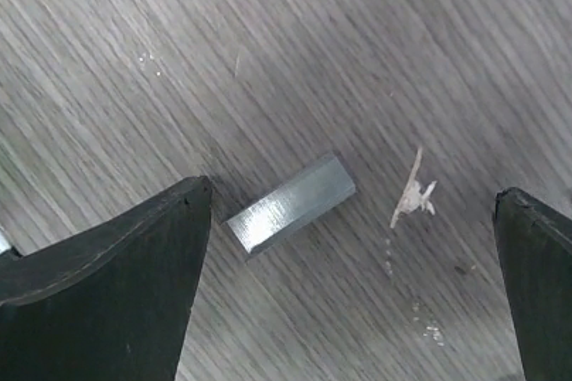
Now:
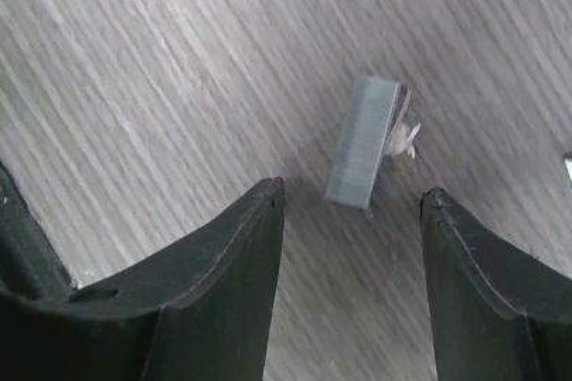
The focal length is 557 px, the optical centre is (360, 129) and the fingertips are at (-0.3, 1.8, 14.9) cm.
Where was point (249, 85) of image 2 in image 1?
[261, 155]
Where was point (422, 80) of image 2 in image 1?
[432, 136]
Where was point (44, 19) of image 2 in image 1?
[45, 102]
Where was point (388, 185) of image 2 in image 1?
[405, 241]
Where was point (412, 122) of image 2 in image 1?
[425, 179]
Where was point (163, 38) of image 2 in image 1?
[169, 114]
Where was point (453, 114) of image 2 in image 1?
[464, 167]
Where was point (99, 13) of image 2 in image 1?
[101, 92]
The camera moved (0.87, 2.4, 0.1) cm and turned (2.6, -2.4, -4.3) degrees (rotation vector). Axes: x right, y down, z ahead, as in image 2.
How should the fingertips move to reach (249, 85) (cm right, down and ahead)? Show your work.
Same point in image 1: (261, 155)
Lens distortion: small
Without the rotation = (261, 155) rotated by (-2.6, 2.4, 4.3) degrees = (282, 174)
Parallax in y = 174 - 85 = 89 px
Pixels from centre = 174 - 129 = 45 px
Depth = (focal length * move down - pixels from centre * move ahead) / parallax = (557 * 2.4 - 45 * 0.1) / 89 = (1336.8 - 4.5) / 89 = 1332.3 / 89 = 15.0 cm
Right of the camera = (x - centre x) * depth / focal length = (249 - 360) * 15.0 / 557 = -3.0 cm
Down from the camera = (y - centre y) * depth / focal length = (85 - 129) * 15.0 / 557 = -1.2 cm
Offset = (right, down, depth) - fingertips = (-3.0, -1.2, 15.0) - (-0.3, 1.8, 14.9) = (-2.7, -3.0, 0.1) cm
Between the fingers? no
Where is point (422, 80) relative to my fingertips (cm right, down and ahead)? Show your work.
Same point in image 1: (432, 136)
Lens distortion: small
Without the rotation = (432, 136) rotated by (-2.6, 2.4, 4.3) degrees = (454, 168)
Parallax in y = 168 - 80 = 88 px
Pixels from centre = 168 - 129 = 39 px
Depth = (focal length * move down - pixels from centre * move ahead) / parallax = (557 * 2.4 - 39 * 0.1) / 88 = (1336.8 - 3.9) / 88 = 1332.9 / 88 = 15.1 cm
Right of the camera = (x - centre x) * depth / focal length = (422 - 360) * 15.1 / 557 = 1.7 cm
Down from the camera = (y - centre y) * depth / focal length = (80 - 129) * 15.1 / 557 = -1.3 cm
Offset = (right, down, depth) - fingertips = (1.7, -1.3, 15.1) - (-0.3, 1.8, 14.9) = (2.0, -3.1, 0.2) cm
Between the fingers? no
